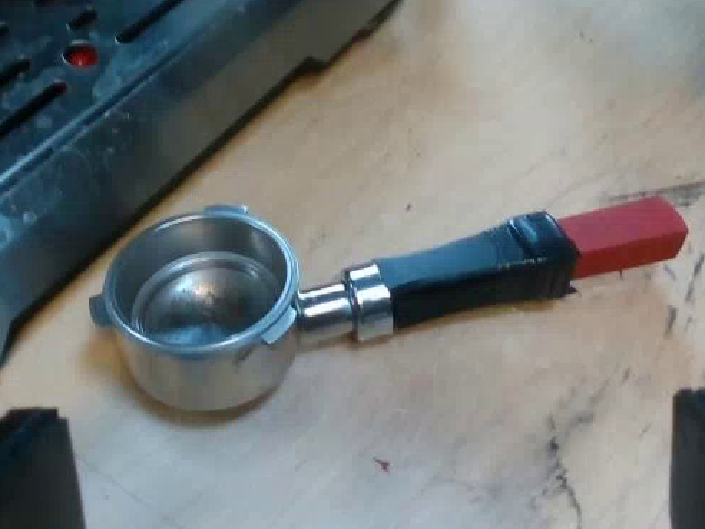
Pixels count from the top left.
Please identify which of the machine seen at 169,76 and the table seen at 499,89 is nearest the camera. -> the machine
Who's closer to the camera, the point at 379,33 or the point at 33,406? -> the point at 33,406
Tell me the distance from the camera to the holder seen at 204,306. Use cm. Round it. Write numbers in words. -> twenty-nine centimetres
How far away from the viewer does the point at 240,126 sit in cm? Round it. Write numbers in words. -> thirty-five centimetres
